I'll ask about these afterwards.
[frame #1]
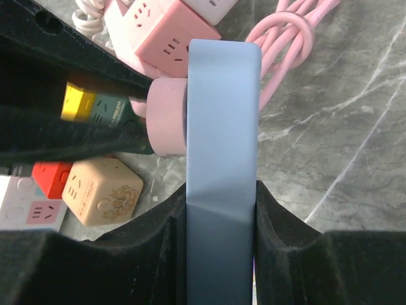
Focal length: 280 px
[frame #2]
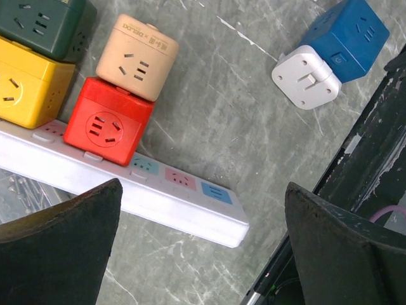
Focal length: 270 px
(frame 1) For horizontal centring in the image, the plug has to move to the right.
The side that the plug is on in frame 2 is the left.
